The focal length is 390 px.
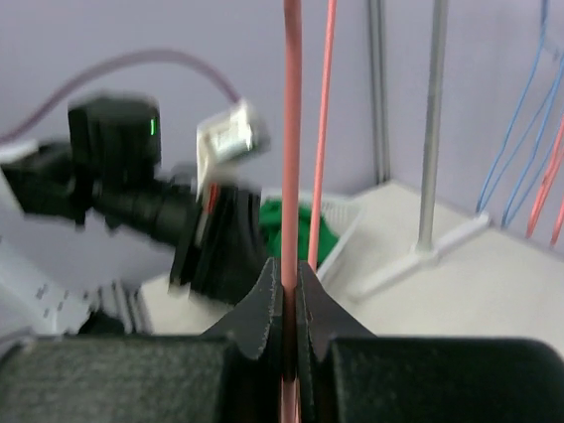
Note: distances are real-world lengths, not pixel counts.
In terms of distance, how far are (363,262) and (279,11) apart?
1.771 feet

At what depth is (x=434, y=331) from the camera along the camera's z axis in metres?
0.606

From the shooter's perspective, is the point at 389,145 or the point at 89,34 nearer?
the point at 89,34

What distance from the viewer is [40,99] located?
673 mm

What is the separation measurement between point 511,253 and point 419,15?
1.690ft

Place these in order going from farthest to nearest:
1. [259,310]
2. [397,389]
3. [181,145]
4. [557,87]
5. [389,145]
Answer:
[389,145] > [181,145] > [557,87] > [259,310] > [397,389]

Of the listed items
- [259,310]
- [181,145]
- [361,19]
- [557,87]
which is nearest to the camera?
[259,310]

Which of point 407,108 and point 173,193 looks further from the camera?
point 407,108

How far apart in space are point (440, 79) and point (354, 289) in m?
0.375

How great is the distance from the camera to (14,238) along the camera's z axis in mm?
744

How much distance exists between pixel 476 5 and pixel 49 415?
0.833 m

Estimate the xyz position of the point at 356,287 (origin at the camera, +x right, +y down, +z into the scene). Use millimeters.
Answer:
(136, 138, 700)

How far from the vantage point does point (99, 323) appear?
54.4 centimetres

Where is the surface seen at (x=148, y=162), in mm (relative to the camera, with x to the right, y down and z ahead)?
(-117, -43, 345)

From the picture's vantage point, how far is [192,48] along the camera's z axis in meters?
0.749

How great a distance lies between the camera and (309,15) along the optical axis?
2.708 feet

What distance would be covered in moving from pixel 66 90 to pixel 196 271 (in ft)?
1.740

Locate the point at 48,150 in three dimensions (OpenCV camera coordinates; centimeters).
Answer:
(-22.5, -5.9, 37.9)

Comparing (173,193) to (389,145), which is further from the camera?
(389,145)

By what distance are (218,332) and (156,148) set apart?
0.296 meters

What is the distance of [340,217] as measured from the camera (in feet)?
2.695

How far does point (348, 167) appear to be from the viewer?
41.00 inches

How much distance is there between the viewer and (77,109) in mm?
325
